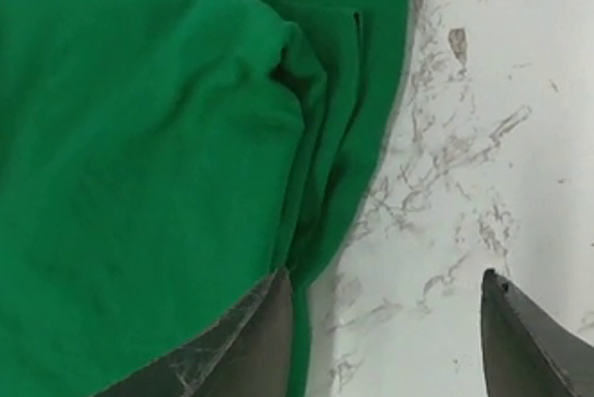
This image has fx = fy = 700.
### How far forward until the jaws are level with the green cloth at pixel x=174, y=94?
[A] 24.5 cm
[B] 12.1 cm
B

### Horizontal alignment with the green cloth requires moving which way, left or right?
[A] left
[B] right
A

